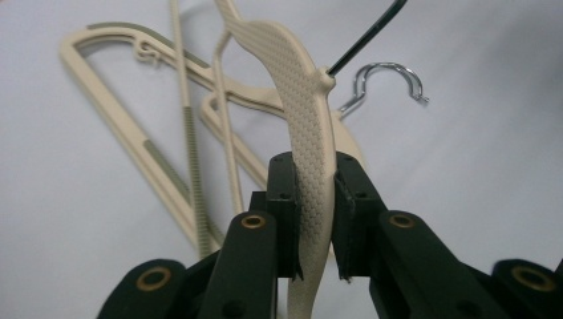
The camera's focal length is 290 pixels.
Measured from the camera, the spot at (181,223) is 0.192 m away.
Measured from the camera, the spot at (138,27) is 0.260 m away.
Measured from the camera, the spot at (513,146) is 0.210 m away.
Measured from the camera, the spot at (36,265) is 0.183 m away.
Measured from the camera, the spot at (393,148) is 0.213 m away.
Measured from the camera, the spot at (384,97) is 0.232 m away.
